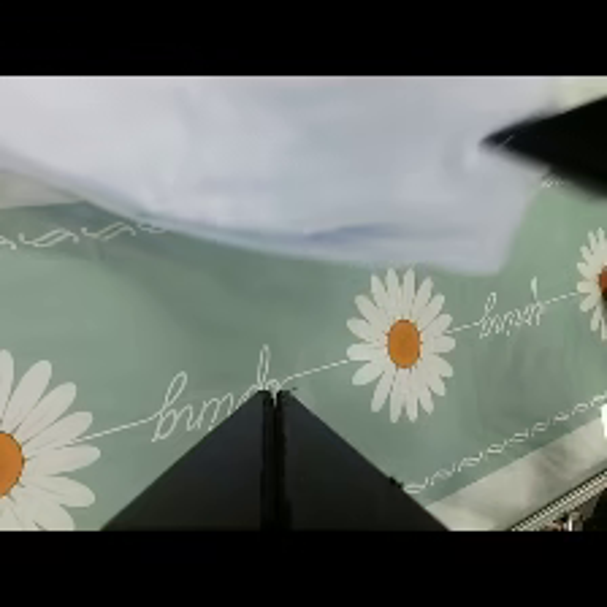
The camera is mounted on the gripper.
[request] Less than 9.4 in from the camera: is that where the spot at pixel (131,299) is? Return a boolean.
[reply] False
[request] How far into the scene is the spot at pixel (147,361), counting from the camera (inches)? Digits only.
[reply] 15.2
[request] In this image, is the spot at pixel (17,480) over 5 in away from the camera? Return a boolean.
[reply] True
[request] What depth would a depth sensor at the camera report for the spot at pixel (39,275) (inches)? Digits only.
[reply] 13.9
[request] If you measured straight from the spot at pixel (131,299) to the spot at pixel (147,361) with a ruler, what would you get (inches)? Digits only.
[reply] 1.5
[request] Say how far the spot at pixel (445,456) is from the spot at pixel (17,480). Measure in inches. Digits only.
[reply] 12.9
